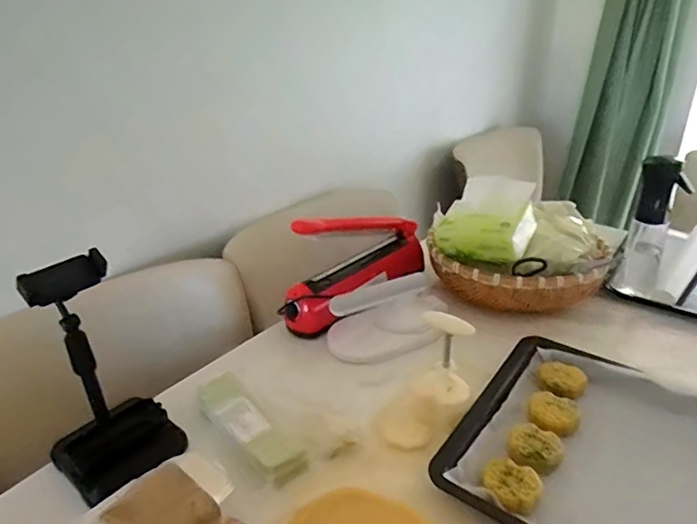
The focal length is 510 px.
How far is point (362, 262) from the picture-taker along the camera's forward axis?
888 millimetres

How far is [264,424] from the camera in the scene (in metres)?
0.620

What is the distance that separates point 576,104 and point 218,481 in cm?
177.5

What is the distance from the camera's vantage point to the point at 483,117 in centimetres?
175.9

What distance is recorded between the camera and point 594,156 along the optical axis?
5.550 feet

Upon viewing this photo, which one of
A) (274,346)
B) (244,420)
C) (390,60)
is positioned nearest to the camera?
(244,420)

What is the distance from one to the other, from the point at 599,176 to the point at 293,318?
134.9 centimetres

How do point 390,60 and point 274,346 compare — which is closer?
point 274,346

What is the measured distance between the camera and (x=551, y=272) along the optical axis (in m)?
0.782

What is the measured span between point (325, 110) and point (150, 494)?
1070 millimetres

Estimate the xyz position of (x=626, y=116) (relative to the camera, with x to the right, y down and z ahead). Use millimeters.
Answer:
(878, -458, 1616)

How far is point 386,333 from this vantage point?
800mm

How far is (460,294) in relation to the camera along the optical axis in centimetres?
85.2

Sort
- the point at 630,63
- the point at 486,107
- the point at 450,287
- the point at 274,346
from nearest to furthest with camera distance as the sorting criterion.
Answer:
the point at 274,346 → the point at 450,287 → the point at 630,63 → the point at 486,107

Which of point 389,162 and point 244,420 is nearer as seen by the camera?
point 244,420

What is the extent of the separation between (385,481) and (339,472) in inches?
2.09

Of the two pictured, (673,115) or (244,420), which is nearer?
(244,420)

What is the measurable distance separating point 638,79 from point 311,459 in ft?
5.121

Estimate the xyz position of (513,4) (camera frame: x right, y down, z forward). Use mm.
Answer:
(492, -766, 1525)

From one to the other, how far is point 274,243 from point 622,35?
1249 millimetres

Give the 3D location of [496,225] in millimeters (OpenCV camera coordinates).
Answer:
(228, -56, 789)

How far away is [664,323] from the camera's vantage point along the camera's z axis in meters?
0.840

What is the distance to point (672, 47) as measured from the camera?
149.7 centimetres
